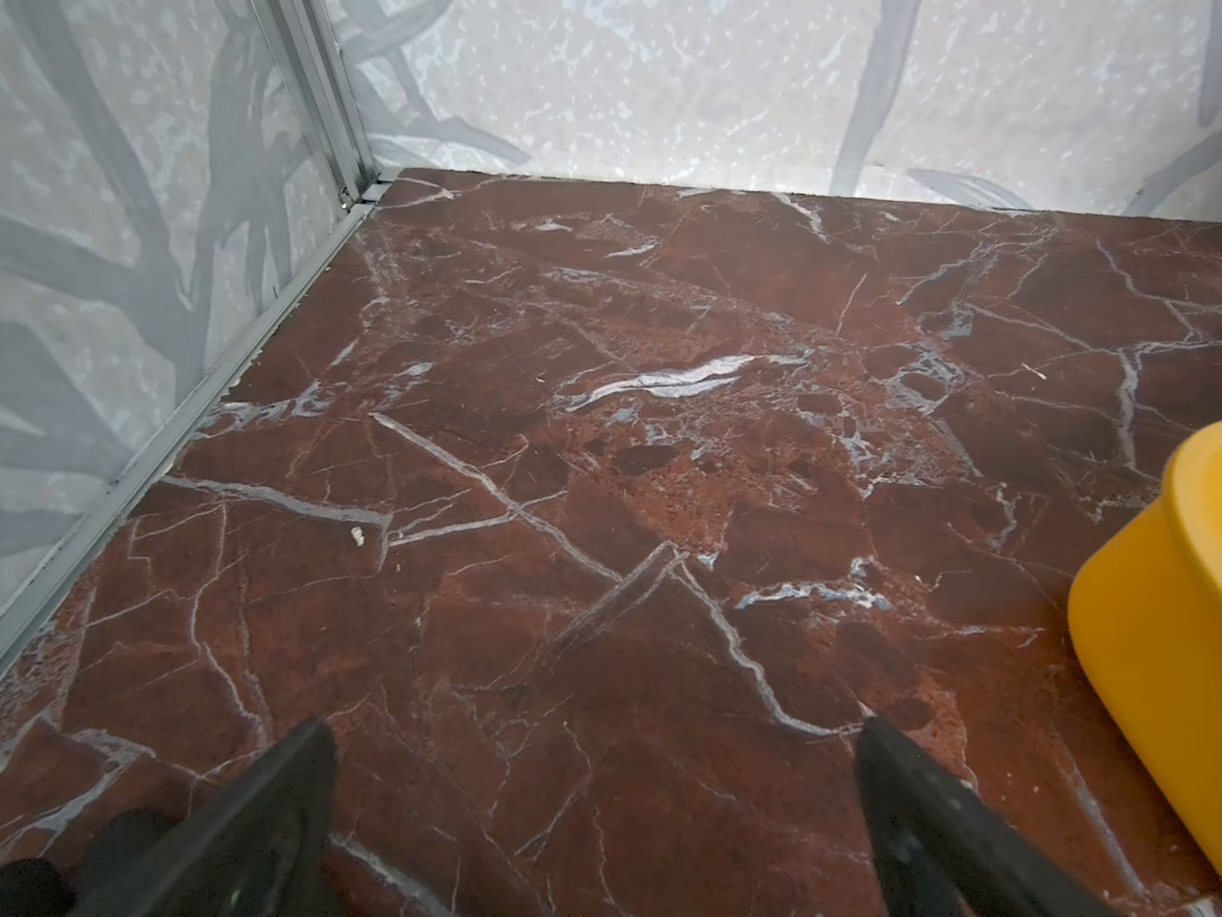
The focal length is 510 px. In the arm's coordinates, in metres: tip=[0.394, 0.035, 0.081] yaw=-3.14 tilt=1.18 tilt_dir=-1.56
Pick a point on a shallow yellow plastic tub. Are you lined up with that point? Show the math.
Shallow yellow plastic tub: at (1201, 613)
Going straight down, the gripper lands at: (603, 812)
Error right in the image ≈ 0.148 m
Error up in the image ≈ 0.031 m
Image right, in the arm's axes = (cos(yaw), sin(yaw)) = (cos(-3.14), sin(-3.14)) = (-1.000, -0.002)
Image up, in the arm's axes = (-sin(yaw), cos(yaw)) = (0.002, -1.000)
Move = error right × image right + error up × image up = 0.148 × (-1.000, -0.002) + 0.031 × (0.002, -1.000) = (-0.148, -0.031) m
Goal = tip + move = (0.394, 0.035) + (-0.148, -0.031) = (0.246, 0.004) m
Length of the move = √((-0.148)² + (-0.031)²) = 0.151 m
Lined up (within 0.02 m)? 0.151 ≥ 0.02, so no
